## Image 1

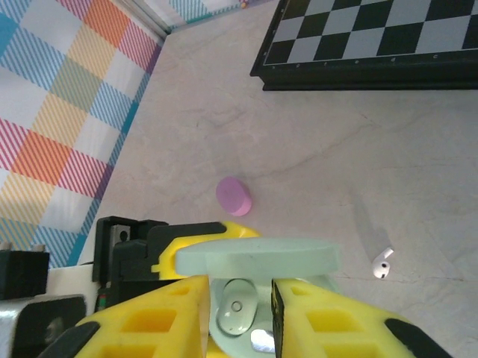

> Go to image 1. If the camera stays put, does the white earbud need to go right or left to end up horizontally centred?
Left
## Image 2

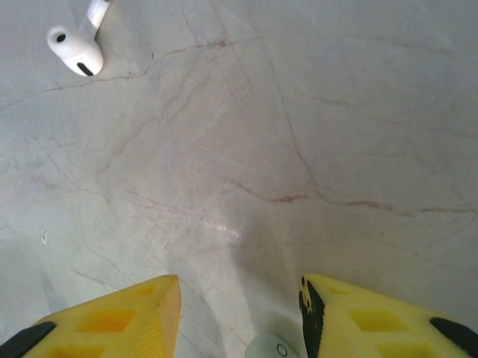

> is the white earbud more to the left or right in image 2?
Left
